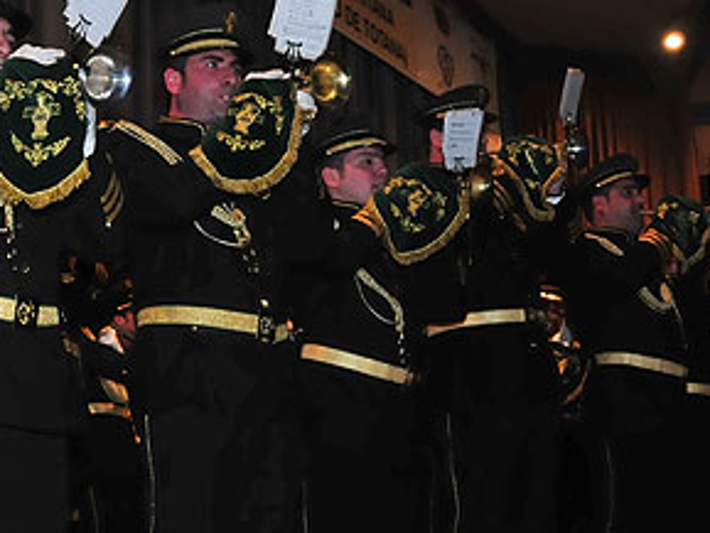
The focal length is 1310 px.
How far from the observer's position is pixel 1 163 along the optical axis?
2581mm

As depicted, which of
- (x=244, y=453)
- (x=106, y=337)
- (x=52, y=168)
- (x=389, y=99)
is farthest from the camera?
(x=389, y=99)

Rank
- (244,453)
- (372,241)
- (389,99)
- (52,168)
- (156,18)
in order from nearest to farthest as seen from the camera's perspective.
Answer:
(52,168) < (244,453) < (372,241) < (156,18) < (389,99)

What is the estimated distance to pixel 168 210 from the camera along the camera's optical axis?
3124 mm

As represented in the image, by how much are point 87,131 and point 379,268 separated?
1507 mm

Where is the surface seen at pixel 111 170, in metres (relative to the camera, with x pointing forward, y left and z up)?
(2.99, 0.55, 0.22)

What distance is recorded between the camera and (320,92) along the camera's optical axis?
4.10 metres

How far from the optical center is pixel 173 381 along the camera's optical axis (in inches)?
124

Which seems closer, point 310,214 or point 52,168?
point 52,168

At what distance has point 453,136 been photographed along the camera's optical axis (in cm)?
408

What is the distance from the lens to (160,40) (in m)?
3.59

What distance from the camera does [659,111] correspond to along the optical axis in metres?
15.0

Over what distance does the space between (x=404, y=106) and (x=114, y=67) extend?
27.2 ft

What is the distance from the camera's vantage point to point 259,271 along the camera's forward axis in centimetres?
333

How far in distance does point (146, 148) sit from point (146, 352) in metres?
0.50

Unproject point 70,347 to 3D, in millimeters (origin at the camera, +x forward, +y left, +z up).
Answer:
(2847, 616, -175)

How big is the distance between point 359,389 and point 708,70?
12793mm

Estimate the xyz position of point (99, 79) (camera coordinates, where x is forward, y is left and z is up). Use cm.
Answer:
(276, 54, 39)

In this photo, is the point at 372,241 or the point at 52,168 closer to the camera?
the point at 52,168

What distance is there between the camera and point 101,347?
542 cm

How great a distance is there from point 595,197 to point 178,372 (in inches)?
94.0

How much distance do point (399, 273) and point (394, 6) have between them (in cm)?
671

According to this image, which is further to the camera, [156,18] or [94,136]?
[156,18]
